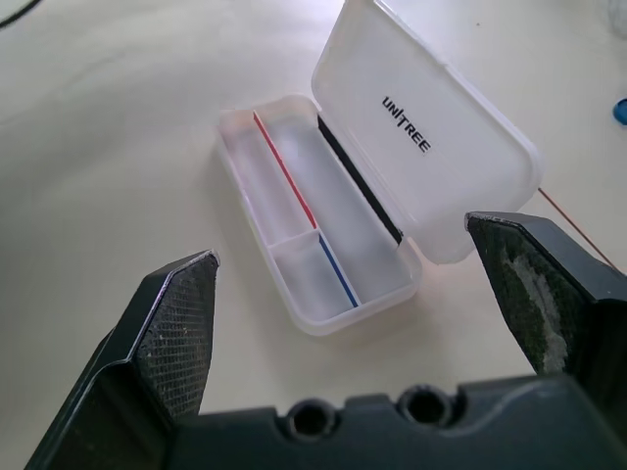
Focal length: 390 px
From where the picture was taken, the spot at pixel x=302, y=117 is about 324 millimeters away.
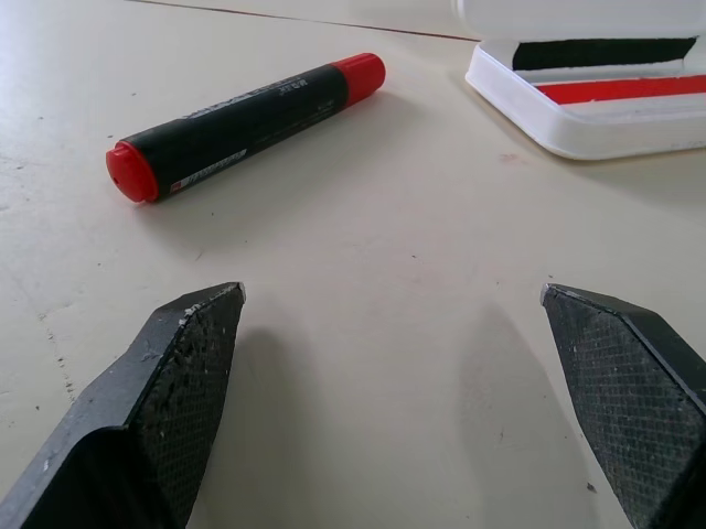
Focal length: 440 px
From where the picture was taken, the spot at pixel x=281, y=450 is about 87 millimeters away.
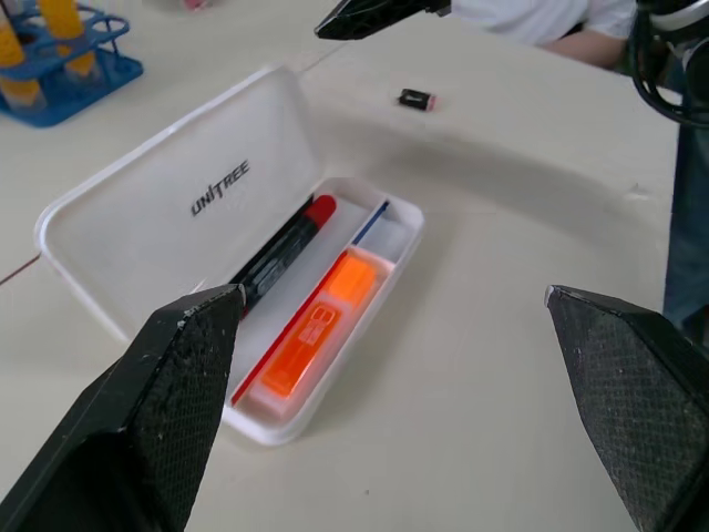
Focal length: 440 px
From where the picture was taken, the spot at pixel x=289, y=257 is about 291 millimeters away.
